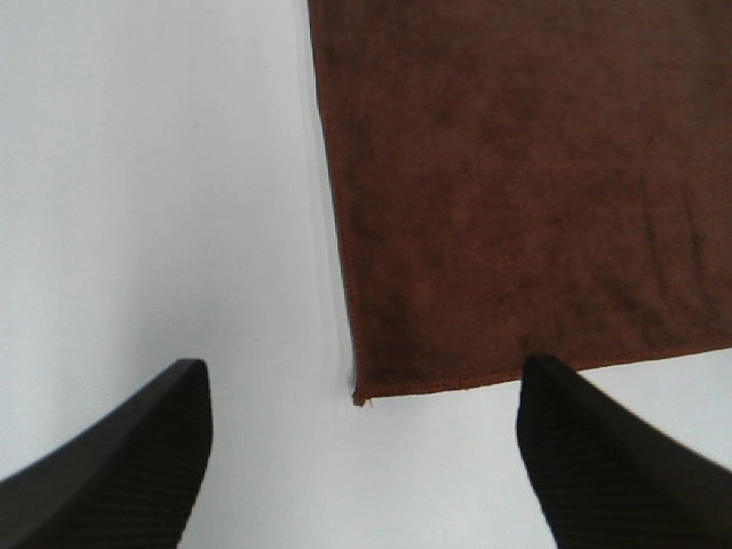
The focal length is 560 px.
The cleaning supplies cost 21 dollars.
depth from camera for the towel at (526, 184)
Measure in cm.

30.3 cm

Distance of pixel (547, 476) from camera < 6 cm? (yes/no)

no

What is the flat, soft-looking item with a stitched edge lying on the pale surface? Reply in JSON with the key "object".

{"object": "cloth"}

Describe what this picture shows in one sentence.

A dark brown cloth lies on a plain whitish surface, with two black gripper fingers reaching in from the bottom of the view.

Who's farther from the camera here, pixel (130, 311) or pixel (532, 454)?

pixel (130, 311)

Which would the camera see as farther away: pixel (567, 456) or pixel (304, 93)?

pixel (304, 93)

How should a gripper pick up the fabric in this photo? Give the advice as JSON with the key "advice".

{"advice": "Pinch the fabric gently at a corner or edge, then lift slowly so it does not slip or bunch up."}

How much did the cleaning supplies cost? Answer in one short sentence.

The cleaning supplies cost 21 dollars.

